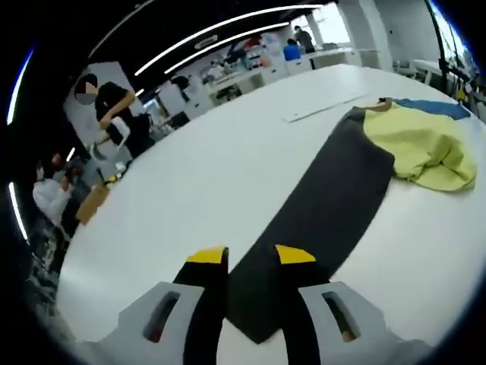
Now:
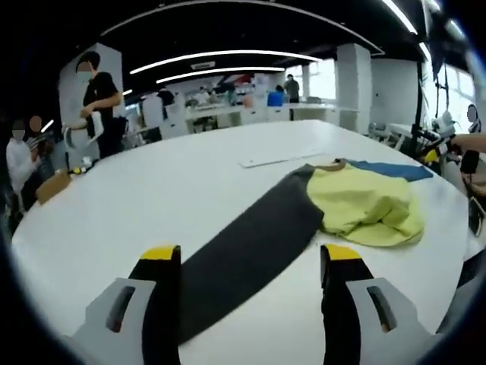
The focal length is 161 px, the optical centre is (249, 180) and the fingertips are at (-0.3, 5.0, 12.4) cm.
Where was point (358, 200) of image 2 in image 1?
[417, 140]
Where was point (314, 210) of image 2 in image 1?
[382, 153]
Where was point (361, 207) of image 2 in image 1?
[422, 147]
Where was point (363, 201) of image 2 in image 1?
[423, 141]
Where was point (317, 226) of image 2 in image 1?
[389, 172]
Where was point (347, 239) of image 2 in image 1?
[417, 184]
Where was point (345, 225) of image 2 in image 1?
[415, 168]
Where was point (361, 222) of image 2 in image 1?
[426, 164]
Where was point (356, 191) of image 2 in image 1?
[413, 130]
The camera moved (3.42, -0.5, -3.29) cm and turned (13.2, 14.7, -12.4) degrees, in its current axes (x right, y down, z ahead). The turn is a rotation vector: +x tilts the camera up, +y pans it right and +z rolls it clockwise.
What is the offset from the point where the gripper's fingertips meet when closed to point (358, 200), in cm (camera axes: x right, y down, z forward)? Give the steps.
Match in image 1: (417, 140)
Lens distortion: too large to triangulate
Depth ≈ 24.8 cm
Right of the camera ≈ 20.0 cm
Down from the camera ≈ 3.8 cm
Offset = (right, down, depth) - fingertips = (20.0, 3.8, 24.8) - (-0.3, 5.0, 12.4) = (20.3, -1.2, 12.4) cm
Between the fingers? no
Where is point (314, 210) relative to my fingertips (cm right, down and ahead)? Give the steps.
Match in image 1: (382, 153)
Lens distortion: too large to triangulate
Depth ≈ 26.5 cm
Right of the camera ≈ 11.3 cm
Down from the camera ≈ 5.3 cm
Offset = (right, down, depth) - fingertips = (11.3, 5.3, 26.5) - (-0.3, 5.0, 12.4) = (11.6, 0.3, 14.1) cm
Between the fingers? no
